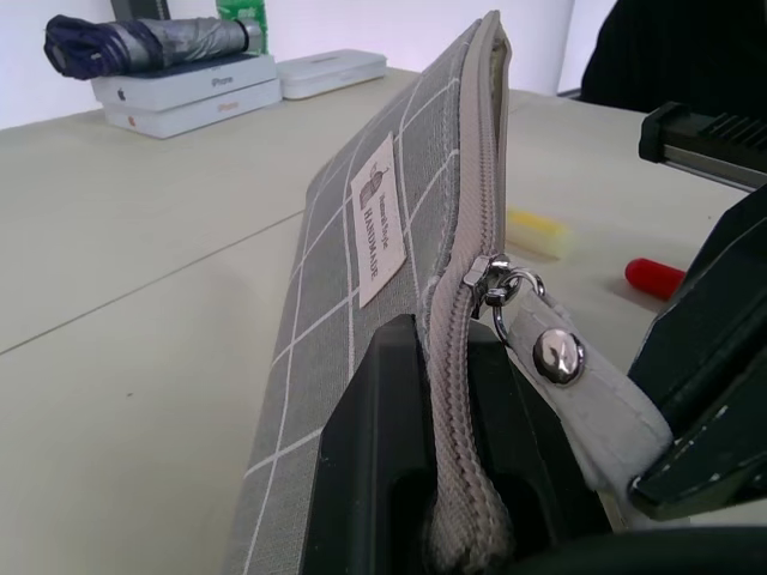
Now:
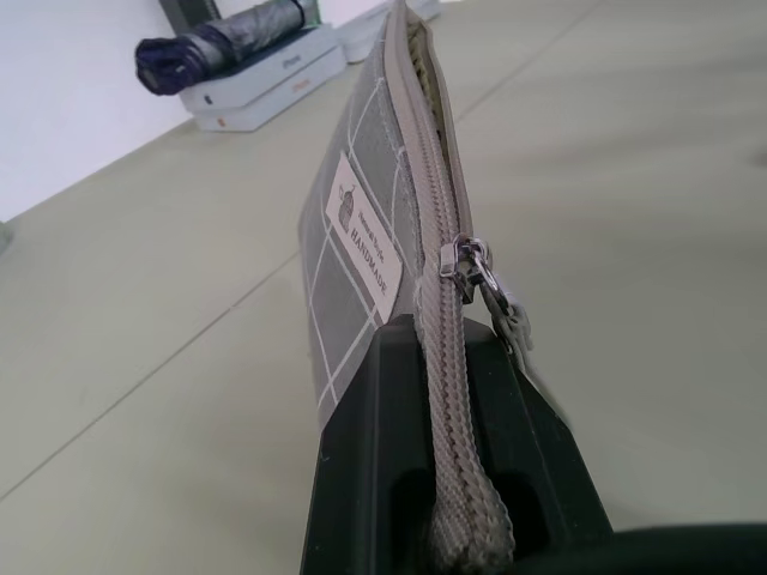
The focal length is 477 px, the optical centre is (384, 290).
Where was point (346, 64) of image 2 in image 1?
[282, 98]
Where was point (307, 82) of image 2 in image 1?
[235, 105]
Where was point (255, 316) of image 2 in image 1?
[91, 341]
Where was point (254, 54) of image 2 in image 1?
[184, 64]
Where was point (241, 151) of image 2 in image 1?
[144, 157]
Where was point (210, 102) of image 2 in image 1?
[123, 98]
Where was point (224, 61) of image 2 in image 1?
[149, 62]
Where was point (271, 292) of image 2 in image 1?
[119, 318]
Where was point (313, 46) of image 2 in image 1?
[250, 72]
